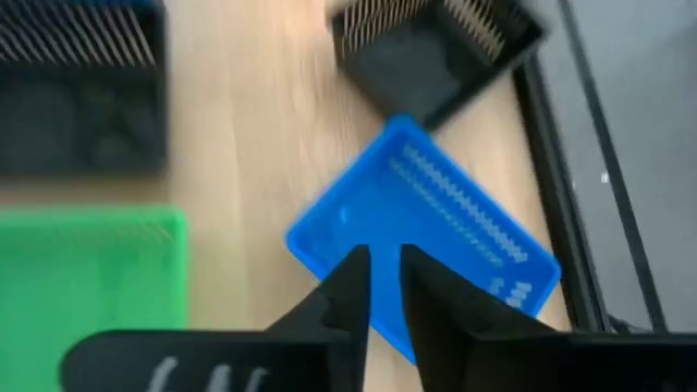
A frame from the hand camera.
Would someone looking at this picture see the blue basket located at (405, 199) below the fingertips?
nope

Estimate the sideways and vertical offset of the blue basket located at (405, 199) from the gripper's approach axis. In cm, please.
right by 3.5 cm, then down by 4.1 cm

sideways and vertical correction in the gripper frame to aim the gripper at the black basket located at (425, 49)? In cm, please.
right by 5.7 cm, then up by 6.9 cm

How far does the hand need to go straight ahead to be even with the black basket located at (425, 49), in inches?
approximately 9.1 in

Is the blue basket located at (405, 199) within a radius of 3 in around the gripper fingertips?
nope

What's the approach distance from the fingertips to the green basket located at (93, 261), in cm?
approximately 9.4 cm

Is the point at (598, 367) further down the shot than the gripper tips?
yep

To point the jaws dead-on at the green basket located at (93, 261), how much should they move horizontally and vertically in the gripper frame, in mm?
left by 169 mm, then down by 59 mm

